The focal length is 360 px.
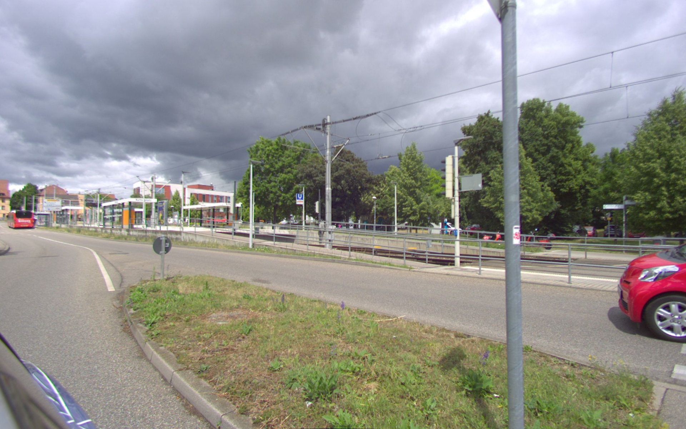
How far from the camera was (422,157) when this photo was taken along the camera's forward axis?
3356 cm

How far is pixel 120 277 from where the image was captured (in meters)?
9.10

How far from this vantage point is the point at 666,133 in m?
20.4

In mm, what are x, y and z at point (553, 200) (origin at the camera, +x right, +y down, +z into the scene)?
(15761, -932, 26022)

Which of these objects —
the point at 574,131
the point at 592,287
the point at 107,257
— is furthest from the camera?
the point at 574,131

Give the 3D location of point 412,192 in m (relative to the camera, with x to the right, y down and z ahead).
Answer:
(6.89, -1.90, 32.85)

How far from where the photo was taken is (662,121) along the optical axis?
67.9 ft

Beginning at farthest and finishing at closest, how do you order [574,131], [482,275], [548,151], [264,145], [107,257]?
[264,145] → [574,131] → [548,151] → [107,257] → [482,275]

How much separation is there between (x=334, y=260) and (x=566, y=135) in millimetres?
29727

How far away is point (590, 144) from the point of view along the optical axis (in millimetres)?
33547

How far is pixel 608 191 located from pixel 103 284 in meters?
33.0

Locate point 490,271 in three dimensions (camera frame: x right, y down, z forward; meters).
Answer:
(4.36, 1.60, 10.17)

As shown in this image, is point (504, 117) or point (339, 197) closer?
point (504, 117)

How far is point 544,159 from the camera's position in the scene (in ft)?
101

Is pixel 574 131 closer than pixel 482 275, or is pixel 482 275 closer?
pixel 482 275

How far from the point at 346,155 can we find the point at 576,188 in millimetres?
21834

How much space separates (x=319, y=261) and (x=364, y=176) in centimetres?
2418

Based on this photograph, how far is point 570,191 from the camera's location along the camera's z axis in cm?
3245

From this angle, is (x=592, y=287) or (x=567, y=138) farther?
(x=567, y=138)

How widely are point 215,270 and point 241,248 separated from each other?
649cm

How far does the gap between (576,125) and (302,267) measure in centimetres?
3257

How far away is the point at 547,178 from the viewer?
31.1m

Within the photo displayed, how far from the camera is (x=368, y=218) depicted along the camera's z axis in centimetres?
4861
